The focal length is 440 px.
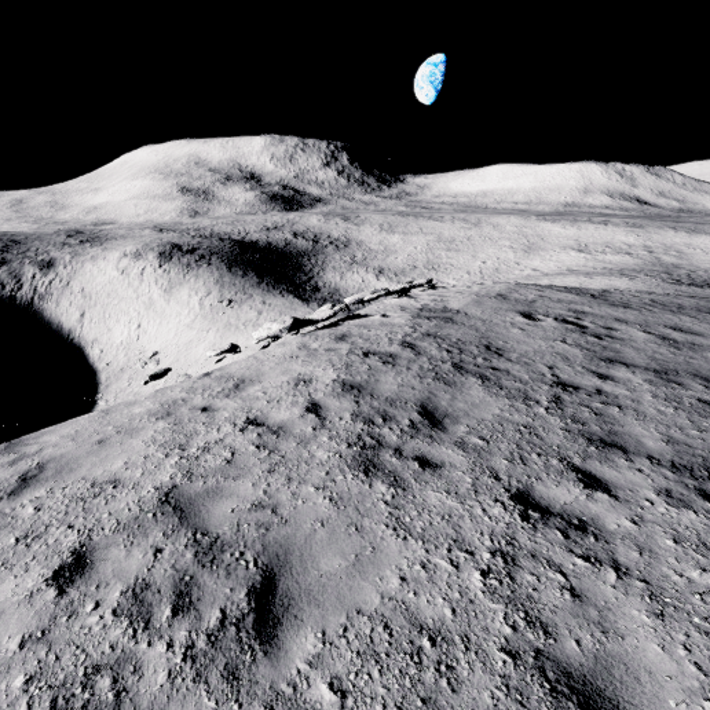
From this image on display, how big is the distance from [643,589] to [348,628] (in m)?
2.65

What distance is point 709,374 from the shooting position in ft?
29.9

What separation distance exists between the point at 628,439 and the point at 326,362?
5.87m

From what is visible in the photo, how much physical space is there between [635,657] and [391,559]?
6.50 feet

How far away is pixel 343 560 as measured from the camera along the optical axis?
13.7 feet

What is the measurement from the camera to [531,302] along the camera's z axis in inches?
622

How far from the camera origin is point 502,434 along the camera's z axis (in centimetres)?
665

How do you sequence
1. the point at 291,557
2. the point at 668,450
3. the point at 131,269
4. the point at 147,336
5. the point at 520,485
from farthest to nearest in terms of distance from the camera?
the point at 131,269 > the point at 147,336 > the point at 668,450 > the point at 520,485 > the point at 291,557

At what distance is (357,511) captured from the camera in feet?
16.0

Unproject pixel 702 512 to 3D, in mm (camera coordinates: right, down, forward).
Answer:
(3822, 1750, 5022)

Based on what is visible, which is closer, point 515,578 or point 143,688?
point 143,688

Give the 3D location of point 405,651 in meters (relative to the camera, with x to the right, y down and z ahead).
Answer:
(0.38, 2.28, 3.34)

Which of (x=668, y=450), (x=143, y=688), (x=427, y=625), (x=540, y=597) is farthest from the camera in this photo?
(x=668, y=450)

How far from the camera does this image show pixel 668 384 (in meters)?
8.60

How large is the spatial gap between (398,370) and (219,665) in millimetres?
6573

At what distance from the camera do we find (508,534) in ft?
15.1

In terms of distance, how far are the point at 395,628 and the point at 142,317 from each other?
70.5m

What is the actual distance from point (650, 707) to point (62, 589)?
4694 mm

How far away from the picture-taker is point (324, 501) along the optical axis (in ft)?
16.5

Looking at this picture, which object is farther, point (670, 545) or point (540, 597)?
point (670, 545)

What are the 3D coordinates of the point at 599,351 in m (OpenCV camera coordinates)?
(5.60, -0.06, 10.49)

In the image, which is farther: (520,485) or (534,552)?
(520,485)

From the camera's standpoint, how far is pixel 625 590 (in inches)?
156
